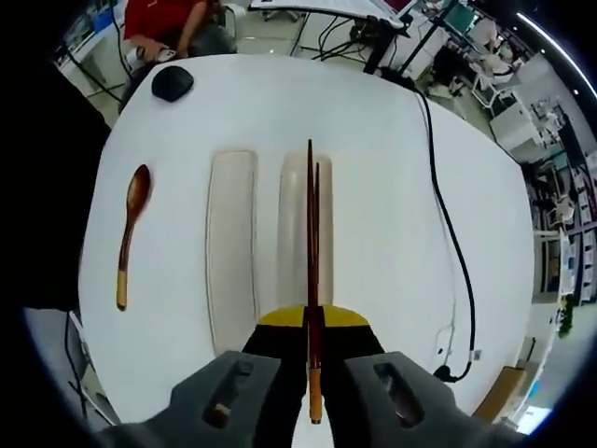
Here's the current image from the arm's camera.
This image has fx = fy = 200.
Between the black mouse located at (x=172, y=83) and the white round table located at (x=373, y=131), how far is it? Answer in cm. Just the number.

32.7

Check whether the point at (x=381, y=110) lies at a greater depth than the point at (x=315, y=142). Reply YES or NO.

YES.

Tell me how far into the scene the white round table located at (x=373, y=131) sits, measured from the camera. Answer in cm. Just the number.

26.0

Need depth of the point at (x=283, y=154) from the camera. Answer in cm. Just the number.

22.6

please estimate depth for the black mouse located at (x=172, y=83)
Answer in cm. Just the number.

19.9

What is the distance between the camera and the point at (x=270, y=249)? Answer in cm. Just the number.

20.0

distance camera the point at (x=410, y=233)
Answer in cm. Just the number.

23.4

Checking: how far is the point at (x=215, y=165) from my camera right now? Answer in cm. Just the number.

20.9

